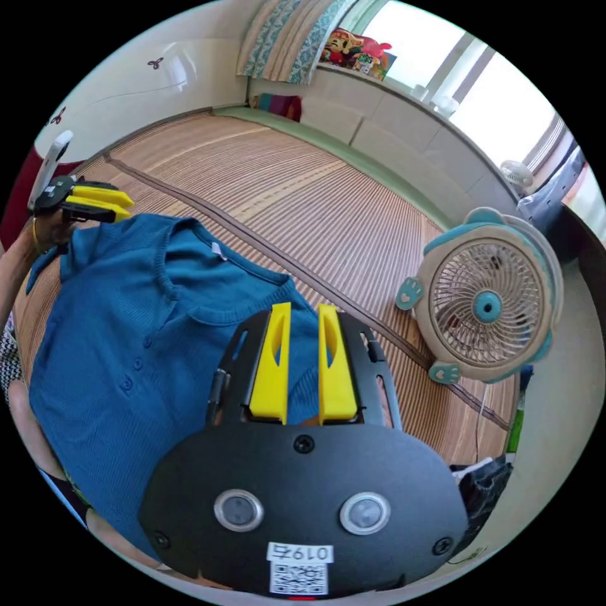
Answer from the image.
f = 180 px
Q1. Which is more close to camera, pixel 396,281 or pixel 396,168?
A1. Pixel 396,281 sits closer.

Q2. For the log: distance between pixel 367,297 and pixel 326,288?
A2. It comes to 86mm.

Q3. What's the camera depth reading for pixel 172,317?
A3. The depth is 200mm.

